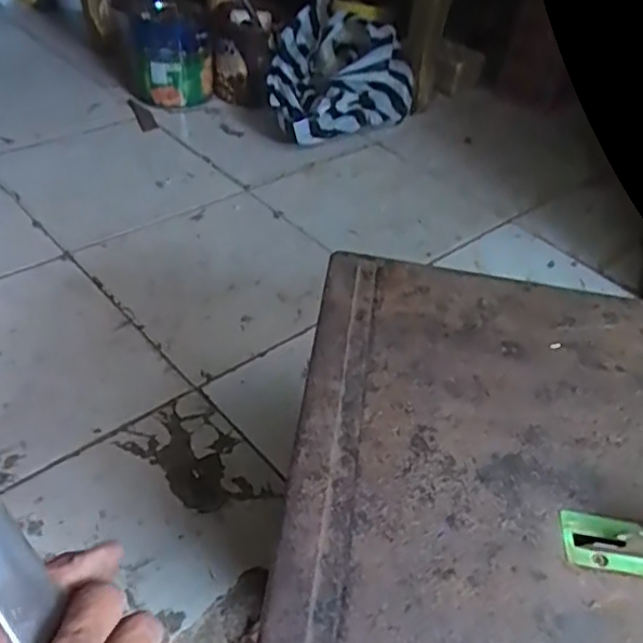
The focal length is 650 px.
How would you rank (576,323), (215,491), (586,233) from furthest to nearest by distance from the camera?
(586,233)
(215,491)
(576,323)

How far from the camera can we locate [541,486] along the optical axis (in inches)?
15.11

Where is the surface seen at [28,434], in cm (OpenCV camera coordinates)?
(-29.3, 11.3, 64.8)

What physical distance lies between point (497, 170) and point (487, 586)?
3.101 feet

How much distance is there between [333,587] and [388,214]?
77.8 centimetres

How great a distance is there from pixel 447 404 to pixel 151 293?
51.0 cm

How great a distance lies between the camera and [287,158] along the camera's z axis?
1.132 m

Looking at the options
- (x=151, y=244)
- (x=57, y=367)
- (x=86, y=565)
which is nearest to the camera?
(x=86, y=565)

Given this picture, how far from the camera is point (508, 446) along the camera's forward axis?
40.1 centimetres

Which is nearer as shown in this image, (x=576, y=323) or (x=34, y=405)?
(x=576, y=323)

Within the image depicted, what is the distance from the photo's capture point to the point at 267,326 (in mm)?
802

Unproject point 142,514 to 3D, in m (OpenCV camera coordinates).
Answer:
(-0.165, 0.178, 0.597)

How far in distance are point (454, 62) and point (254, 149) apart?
52.7cm

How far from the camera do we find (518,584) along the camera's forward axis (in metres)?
0.339

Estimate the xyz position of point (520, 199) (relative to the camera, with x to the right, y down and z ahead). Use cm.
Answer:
(33.3, -20.5, 109.2)

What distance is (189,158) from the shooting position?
109.1 centimetres

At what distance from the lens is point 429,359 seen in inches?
17.60

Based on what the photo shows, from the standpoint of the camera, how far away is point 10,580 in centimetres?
29.7

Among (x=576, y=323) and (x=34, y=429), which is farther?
(x=34, y=429)

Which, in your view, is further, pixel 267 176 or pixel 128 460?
pixel 267 176

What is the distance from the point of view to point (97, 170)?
1114 mm

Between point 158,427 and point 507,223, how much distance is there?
649 millimetres

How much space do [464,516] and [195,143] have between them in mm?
1051
